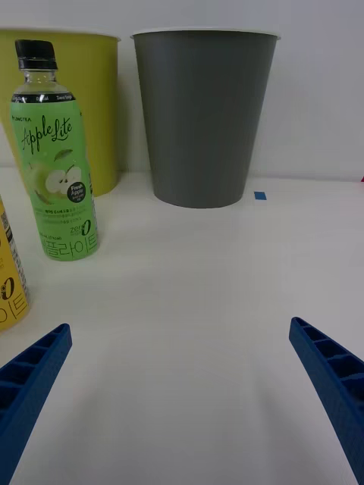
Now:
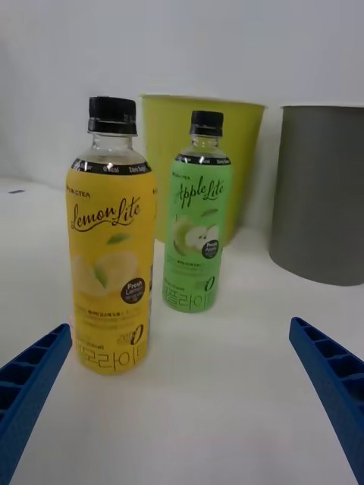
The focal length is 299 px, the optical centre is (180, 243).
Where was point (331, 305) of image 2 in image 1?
[207, 226]
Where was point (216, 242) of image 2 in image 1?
[81, 184]
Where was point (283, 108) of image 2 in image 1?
[134, 38]
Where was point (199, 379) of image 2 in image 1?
[85, 314]
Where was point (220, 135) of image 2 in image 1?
[55, 67]
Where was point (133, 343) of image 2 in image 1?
[6, 298]
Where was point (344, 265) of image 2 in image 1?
[216, 189]
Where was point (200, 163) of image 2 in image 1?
[39, 101]
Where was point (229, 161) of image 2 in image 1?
[72, 97]
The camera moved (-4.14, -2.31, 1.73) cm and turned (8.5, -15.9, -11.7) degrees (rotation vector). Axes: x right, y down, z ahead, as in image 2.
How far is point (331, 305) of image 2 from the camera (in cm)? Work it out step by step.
Same point in image 1: (207, 226)
Lens distortion: small
Without the rotation = (207, 226) rotated by (-8.5, 15.9, 11.7) degrees = (293, 286)
Disparity in x = 293 − 331 = -38 px
Pixels from centre = 293 − 180 = 113 px
Depth = (focal length × move right − pixels from centre × move ahead) / disparity = (299 × (-4.14) − 113 × 1.73) / (-38) = (-1237.86 − 195.49) / (-38) = -1433.35 / (-38) = 37.7 cm
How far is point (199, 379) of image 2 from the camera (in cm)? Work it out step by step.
Same point in image 1: (85, 314)
Lens distortion: small
Without the rotation = (85, 314) rotated by (-8.5, 15.9, 11.7) degrees = (152, 345)
Disparity in x = 152 − 199 = -47 px
Pixels from centre = 152 − 180 = -28 px
Depth = (focal length × move right − pixels from centre × move ahead) / disparity = (299 × (-4.14) − (-28) × 1.73) / (-47) = (-1237.86 − (-48.44)) / (-47) = -1189.42 / (-47) = 25.3 cm
